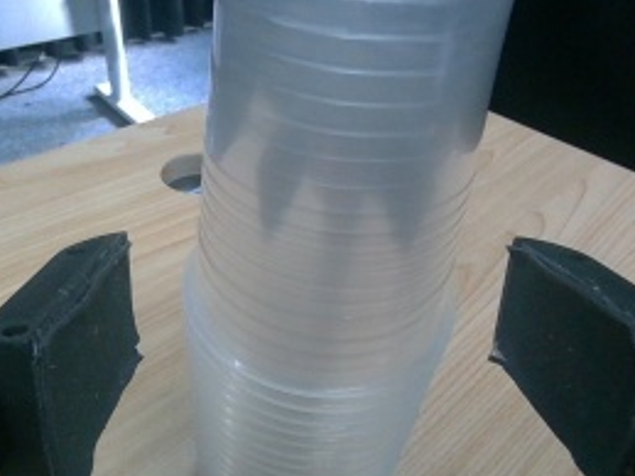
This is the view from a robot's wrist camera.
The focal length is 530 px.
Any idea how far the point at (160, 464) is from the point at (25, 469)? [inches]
approximately 5.5 inches

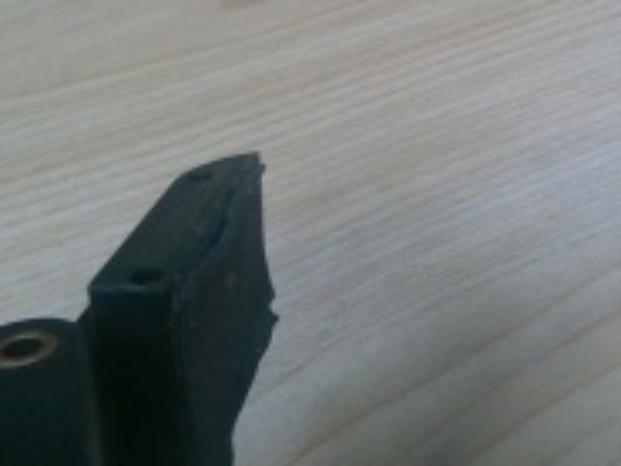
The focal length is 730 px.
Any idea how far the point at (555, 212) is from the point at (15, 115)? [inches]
approximately 4.7 inches

